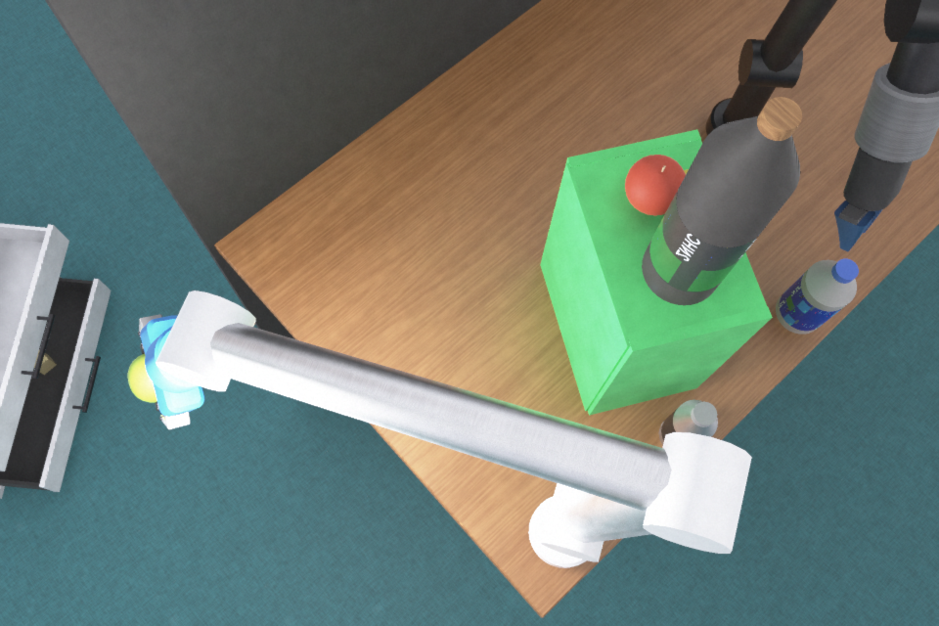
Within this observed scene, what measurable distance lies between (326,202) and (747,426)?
1.332 metres

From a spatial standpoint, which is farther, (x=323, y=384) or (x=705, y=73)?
(x=705, y=73)

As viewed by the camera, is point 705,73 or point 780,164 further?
point 705,73

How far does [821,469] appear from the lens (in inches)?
83.53

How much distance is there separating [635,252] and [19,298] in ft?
4.884

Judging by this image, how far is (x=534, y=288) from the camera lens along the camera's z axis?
1.270m

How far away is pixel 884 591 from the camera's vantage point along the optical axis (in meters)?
2.026

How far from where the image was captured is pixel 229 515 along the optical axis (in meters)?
2.051

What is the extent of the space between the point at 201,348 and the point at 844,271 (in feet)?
2.653

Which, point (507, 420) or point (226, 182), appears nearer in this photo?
point (507, 420)

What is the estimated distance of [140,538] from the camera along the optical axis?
79.87 inches

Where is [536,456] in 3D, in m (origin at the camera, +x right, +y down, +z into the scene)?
(0.056, 0.119, 0.706)

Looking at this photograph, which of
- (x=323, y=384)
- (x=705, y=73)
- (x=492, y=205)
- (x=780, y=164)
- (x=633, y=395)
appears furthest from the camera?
(x=705, y=73)

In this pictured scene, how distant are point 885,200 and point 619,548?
1392 millimetres

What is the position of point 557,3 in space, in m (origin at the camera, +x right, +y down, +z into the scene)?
(0.149, -0.526, 1.449)

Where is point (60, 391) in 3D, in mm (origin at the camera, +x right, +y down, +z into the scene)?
(-1020, 196, 2124)

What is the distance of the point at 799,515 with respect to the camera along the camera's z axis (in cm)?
208.2

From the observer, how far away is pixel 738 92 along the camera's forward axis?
4.142ft

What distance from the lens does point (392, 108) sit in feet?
4.464

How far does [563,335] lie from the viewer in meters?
1.232

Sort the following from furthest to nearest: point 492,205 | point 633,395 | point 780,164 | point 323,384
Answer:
point 492,205 → point 633,395 → point 323,384 → point 780,164

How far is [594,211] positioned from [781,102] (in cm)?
33.0

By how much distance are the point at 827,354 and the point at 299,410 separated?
136.9cm
